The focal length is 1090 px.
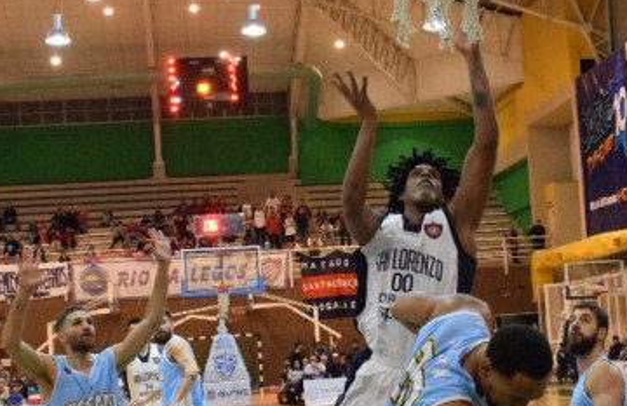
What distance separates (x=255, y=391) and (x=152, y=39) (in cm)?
1193

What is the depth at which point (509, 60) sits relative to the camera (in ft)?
118

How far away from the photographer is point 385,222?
479cm

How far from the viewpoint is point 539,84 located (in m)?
34.5

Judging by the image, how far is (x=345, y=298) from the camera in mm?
29596

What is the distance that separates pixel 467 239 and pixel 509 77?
32.0m

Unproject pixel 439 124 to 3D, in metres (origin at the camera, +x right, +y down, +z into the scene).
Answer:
(4.56, -2.83, 39.87)

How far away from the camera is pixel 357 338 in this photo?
3180 centimetres

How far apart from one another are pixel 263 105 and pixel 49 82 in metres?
8.33

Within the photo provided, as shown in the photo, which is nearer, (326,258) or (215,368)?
(215,368)

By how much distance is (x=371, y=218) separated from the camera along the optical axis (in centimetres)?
469

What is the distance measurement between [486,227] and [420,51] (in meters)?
6.69

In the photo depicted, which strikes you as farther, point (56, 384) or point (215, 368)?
point (215, 368)

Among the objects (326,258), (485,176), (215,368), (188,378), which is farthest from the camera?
(326,258)

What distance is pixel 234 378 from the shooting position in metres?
25.8

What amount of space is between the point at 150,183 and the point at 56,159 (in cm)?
358

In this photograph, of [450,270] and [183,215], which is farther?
[183,215]

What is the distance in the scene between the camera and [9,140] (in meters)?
39.5

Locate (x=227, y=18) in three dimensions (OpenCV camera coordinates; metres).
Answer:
(-2.80, -5.97, 35.57)

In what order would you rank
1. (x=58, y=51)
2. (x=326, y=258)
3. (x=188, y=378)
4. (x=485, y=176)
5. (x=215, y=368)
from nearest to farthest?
(x=485, y=176) → (x=188, y=378) → (x=215, y=368) → (x=326, y=258) → (x=58, y=51)

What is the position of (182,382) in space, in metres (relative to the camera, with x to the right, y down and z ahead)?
(-1.14, 1.56, 9.44)

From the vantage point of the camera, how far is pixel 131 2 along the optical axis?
34.5 m

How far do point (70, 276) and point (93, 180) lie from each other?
11951 mm
